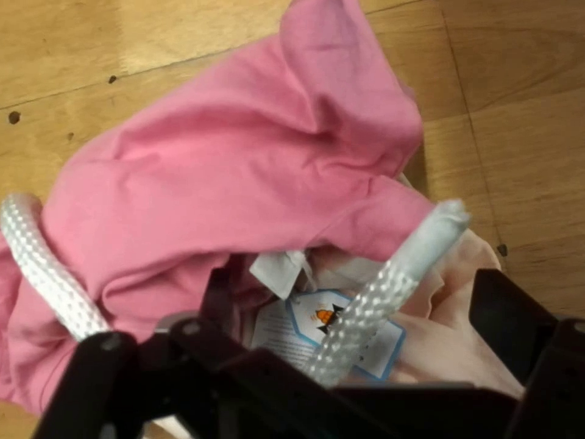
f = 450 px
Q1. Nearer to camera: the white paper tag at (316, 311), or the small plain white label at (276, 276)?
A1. the small plain white label

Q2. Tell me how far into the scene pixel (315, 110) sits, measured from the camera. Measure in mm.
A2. 156 millimetres

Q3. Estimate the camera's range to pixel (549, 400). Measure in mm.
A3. 85 millimetres

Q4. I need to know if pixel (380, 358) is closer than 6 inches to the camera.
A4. no

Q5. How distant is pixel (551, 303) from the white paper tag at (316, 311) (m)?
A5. 0.130 metres

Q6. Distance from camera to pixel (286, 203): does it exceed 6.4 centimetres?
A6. yes

